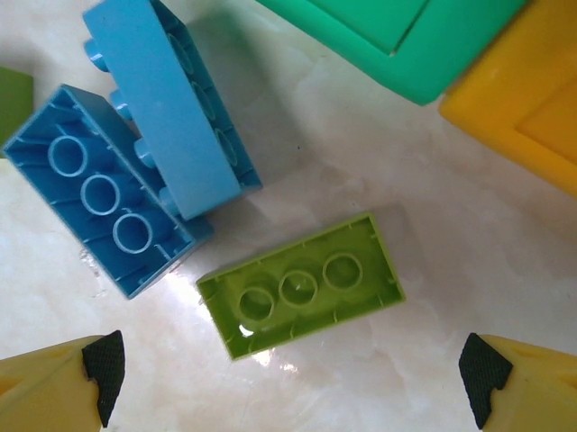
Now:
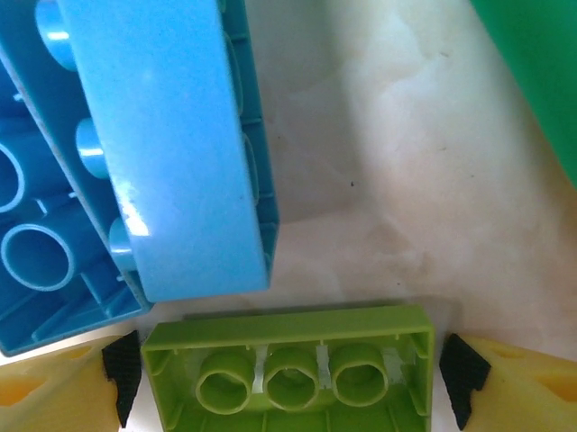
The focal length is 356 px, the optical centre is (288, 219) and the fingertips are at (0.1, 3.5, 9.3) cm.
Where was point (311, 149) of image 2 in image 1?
[267, 135]
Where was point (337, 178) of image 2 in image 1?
[288, 147]
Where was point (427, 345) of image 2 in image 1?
[372, 227]
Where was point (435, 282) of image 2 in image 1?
[378, 195]
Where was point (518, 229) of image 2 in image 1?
[418, 141]
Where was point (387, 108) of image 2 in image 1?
[302, 96]
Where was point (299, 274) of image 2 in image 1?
[287, 218]
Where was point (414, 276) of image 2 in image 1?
[362, 196]
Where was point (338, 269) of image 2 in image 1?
[310, 207]
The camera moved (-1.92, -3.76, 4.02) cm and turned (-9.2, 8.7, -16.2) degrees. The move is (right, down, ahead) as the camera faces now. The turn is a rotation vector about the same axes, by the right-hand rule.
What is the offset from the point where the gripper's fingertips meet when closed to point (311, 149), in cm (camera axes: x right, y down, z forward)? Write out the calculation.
In image 1: (267, 135)
Lens distortion: small
Without the rotation = (267, 135) rotated by (9.2, -8.7, 16.2) degrees = (245, 60)
Shift in y = 60 - 149 = -89 px
Pixels from centre = 60 - 219 = -159 px
Depth = (focal length · move down - pixels from centre · move ahead) / shift = (356 · (-3.76) - (-159) · 4.02) / (-89) = (-1338.56 - (-639.18)) / (-89) = -699.38 / (-89) = 7.9 cm
Right of the camera = (x - centre x) · depth / focal length = (311 - 288) · 7.9 / 356 = 0.5 cm
Down from the camera = (y - centre y) · depth / focal length = (149 - 219) · 7.9 / 356 = -1.6 cm
From the fingertips = (right, down, depth) - fingertips = (0.5, -1.6, 7.9) - (0.1, 3.5, 9.3) = (0.4, -5.1, -1.4) cm
Between the fingers? no
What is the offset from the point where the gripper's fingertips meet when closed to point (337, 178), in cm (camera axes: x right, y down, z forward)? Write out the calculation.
In image 1: (288, 147)
Lens distortion: small
Without the rotation = (288, 147) rotated by (9.2, -8.7, 16.2) degrees = (263, 80)
Shift in y = 80 - 178 = -98 px
Pixels from centre = 80 - 219 = -139 px
Depth = (focal length · move down - pixels from centre · move ahead) / shift = (356 · (-3.76) - (-139) · 4.02) / (-98) = (-1338.56 - (-558.78)) / (-98) = -779.78 / (-98) = 8.0 cm
Right of the camera = (x - centre x) · depth / focal length = (337 - 288) · 8.0 / 356 = 1.1 cm
Down from the camera = (y - centre y) · depth / focal length = (178 - 219) · 8.0 / 356 = -0.9 cm
From the fingertips = (right, down, depth) - fingertips = (1.1, -0.9, 8.0) - (0.1, 3.5, 9.3) = (1.0, -4.4, -1.3) cm
Between the fingers? no
